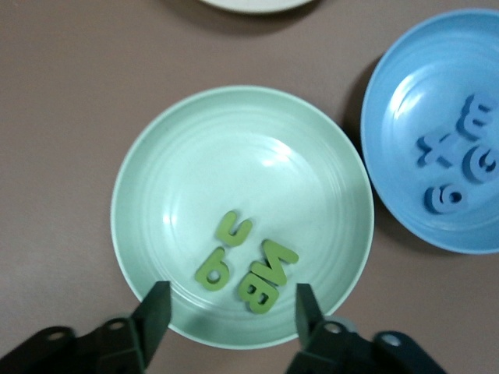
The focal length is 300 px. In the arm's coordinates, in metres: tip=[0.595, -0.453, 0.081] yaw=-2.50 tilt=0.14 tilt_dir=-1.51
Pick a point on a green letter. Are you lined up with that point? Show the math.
Green letter: pixel (212, 274)
Spot straight below the gripper: (231, 271)
Offset right in the image ≈ -0.015 m
Offset up in the image ≈ -0.004 m
Image right, in the arm's axes = (cos(yaw), sin(yaw)) = (cos(-2.50), sin(-2.50)) = (-0.801, -0.598)
Image up, in the arm's axes = (-sin(yaw), cos(yaw)) = (0.598, -0.801)
Move = offset right × image right + offset up × image up = -0.015 × (-0.801, -0.598) + (-0.004) × (0.598, -0.801) = (0.010, 0.012) m
Target = tip + move = (0.595, -0.453) + (0.010, 0.012) = (0.605, -0.441) m
Length of the move = √(0.010² + 0.012²) = 0.016 m
Lined up (within 0.02 m)? 0.016 < 0.02, so yes
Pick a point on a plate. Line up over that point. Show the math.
Plate: pixel (242, 181)
Spot straight below the gripper: (231, 271)
Offset right in the image ≈ 0.010 m
Offset up in the image ≈ 0.071 m
Image right, in the arm's axes = (cos(yaw), sin(yaw)) = (cos(-2.50), sin(-2.50)) = (-0.801, -0.598)
Image up, in the arm's axes = (-sin(yaw), cos(yaw)) = (0.598, -0.801)
Move = offset right × image right + offset up × image up = 0.010 × (-0.801, -0.598) + 0.071 × (0.598, -0.801) = (0.034, -0.063) m
Target = tip + move = (0.595, -0.453) + (0.034, -0.063) = (0.629, -0.516) m
Length of the move = √(0.034² + (-0.063)²) = 0.072 m
Lined up before moving (within 0.02 m)? 0.072 ≥ 0.02, so no
